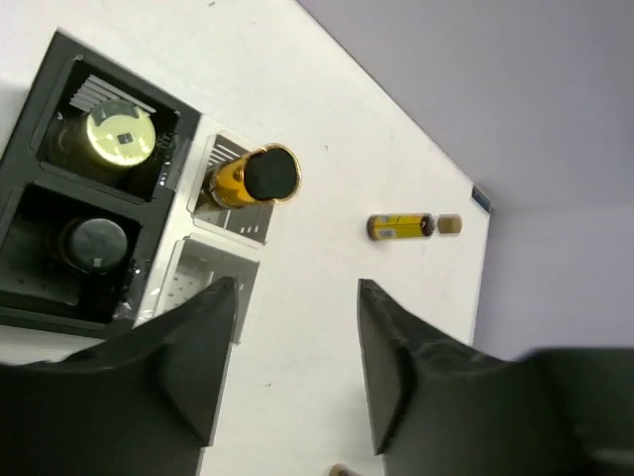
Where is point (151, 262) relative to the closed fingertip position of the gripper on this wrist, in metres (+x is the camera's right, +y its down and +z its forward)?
(-0.113, -0.002, 0.140)

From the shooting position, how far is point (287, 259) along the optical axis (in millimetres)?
543

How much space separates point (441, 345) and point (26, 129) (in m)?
0.270

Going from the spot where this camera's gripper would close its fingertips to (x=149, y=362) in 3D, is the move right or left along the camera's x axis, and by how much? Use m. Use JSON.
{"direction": "left", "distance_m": 0.025}

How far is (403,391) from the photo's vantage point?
0.079 metres

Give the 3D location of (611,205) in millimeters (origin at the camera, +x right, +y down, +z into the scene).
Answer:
(684, -82, 870)

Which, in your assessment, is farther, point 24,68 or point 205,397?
point 24,68

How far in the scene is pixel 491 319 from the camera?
3.177 ft

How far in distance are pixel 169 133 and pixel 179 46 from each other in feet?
0.647

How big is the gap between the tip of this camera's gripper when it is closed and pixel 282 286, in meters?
0.391

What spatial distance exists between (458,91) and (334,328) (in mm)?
445

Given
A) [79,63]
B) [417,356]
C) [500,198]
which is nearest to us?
[417,356]

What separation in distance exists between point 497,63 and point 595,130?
0.236m

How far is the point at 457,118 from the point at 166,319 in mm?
742

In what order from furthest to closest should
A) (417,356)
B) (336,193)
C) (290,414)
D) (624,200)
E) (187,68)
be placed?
(624,200) > (336,193) > (290,414) > (187,68) > (417,356)

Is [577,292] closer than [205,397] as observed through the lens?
No

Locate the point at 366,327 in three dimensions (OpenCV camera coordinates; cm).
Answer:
(1.9, 2.8, 12.8)

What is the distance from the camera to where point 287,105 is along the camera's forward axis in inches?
21.46

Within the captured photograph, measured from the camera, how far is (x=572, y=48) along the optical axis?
52.1 cm

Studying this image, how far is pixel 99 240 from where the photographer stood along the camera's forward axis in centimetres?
26.5

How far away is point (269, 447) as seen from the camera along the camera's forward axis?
0.519 metres

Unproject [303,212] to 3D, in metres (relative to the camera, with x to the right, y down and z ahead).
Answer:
(-0.008, -0.042, 0.564)

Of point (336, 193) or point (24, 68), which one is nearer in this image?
point (24, 68)

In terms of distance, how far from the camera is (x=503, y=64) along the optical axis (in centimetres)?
57.7

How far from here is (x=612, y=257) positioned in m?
0.839

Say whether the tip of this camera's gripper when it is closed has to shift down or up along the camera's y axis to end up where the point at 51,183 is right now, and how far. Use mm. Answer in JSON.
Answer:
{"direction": "up", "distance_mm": 53}

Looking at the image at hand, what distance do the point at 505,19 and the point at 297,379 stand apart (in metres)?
0.561
